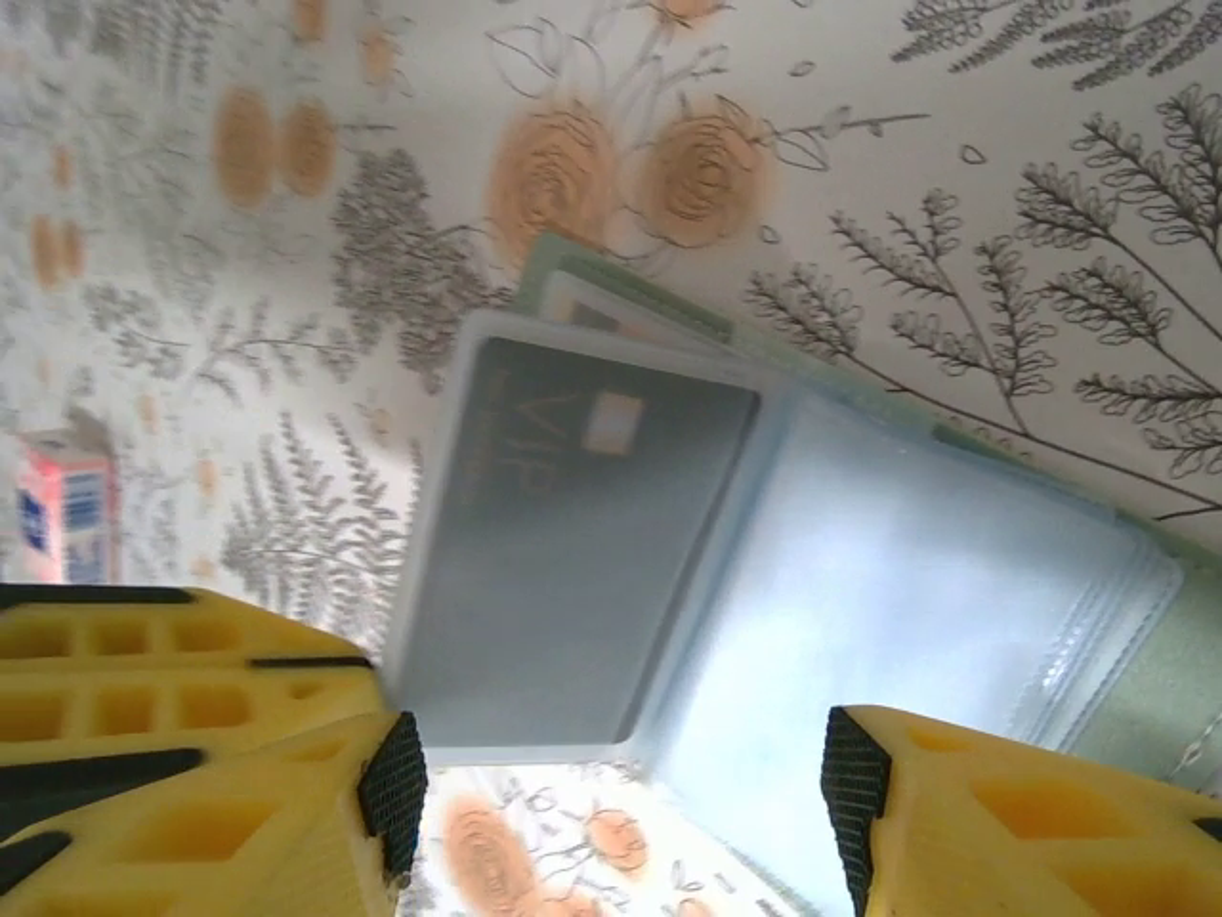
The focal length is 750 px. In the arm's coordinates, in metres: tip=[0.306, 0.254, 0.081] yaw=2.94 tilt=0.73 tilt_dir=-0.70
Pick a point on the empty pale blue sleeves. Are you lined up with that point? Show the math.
Empty pale blue sleeves: pixel (917, 595)
Going straight down, the gripper lands at: (830, 610)
Gap right in the picture ≈ 0.015 m
Gap up in the picture ≈ 0.005 m
Picture right, in the arm's axes = (cos(yaw), sin(yaw)) = (cos(2.94), sin(2.94)) = (-0.980, 0.200)
Picture up, in the arm's axes = (-sin(yaw), cos(yaw)) = (-0.200, -0.980)
Move = gap right · picture right + gap up · picture up = 0.015 · (-0.980, 0.200) + 0.005 · (-0.200, -0.980) = (-0.016, -0.002) m
Target = tip + move = (0.306, 0.254) + (-0.016, -0.002) = (0.290, 0.252) m
Length of the move = √((-0.016)² + (-0.002)²) = 0.016 m
Lined up (within 0.02 m)? 0.016 < 0.02, so yes
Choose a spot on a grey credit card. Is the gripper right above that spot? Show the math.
Grey credit card: pixel (575, 537)
Going straight down, the gripper lands at: (830, 610)
Gap right in the picture ≈ -0.035 m
Gap up in the picture ≈ 0.016 m
Picture right, in the arm's axes = (cos(yaw), sin(yaw)) = (cos(2.94), sin(2.94)) = (-0.980, 0.200)
Picture up, in the arm's axes = (-sin(yaw), cos(yaw)) = (-0.200, -0.980)
Move = gap right · picture right + gap up · picture up = -0.035 · (-0.980, 0.200) + 0.016 · (-0.200, -0.980) = (0.031, -0.023) m
Target = tip + move = (0.306, 0.254) + (0.031, -0.023) = (0.337, 0.231) m
Length of the move = √(0.031² + (-0.023)²) = 0.039 m
Lined up (within 0.02 m)? 0.039 ≥ 0.02, so no
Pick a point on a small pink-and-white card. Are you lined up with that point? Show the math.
Small pink-and-white card: pixel (67, 505)
Going straight down, the gripper lands at: (830, 610)
Gap right in the picture ≈ -0.368 m
Gap up in the picture ≈ -0.011 m (measured in the arm's xy plane; from this camera angle, the point appears above the landing spot)
Picture right, in the arm's axes = (cos(yaw), sin(yaw)) = (cos(2.94), sin(2.94)) = (-0.980, 0.200)
Picture up, in the arm's axes = (-sin(yaw), cos(yaw)) = (-0.200, -0.980)
Move = gap right · picture right + gap up · picture up = -0.368 · (-0.980, 0.200) + (-0.011) · (-0.200, -0.980) = (0.363, -0.063) m
Target = tip + move = (0.306, 0.254) + (0.363, -0.063) = (0.669, 0.191) m
Length of the move = √(0.363² + (-0.063)²) = 0.368 m
Lined up (within 0.02 m)? 0.368 ≥ 0.02, so no
